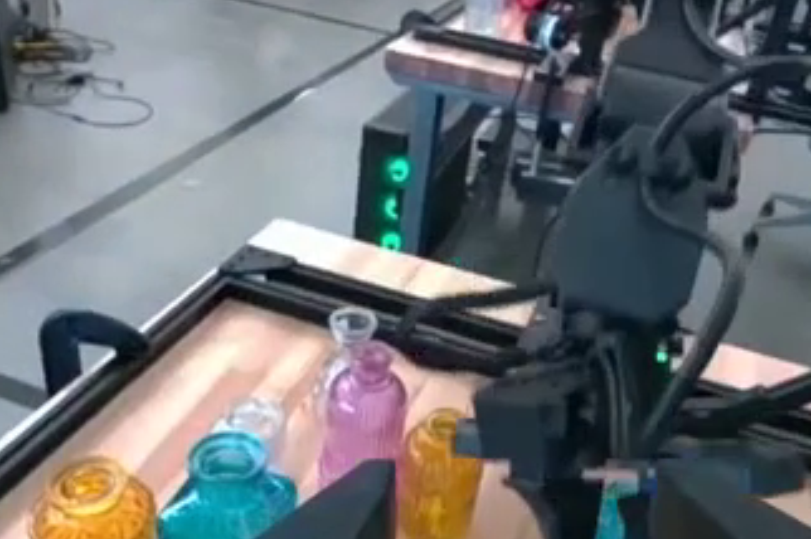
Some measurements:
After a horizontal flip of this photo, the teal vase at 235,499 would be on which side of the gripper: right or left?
right
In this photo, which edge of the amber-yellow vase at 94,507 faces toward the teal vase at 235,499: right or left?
right
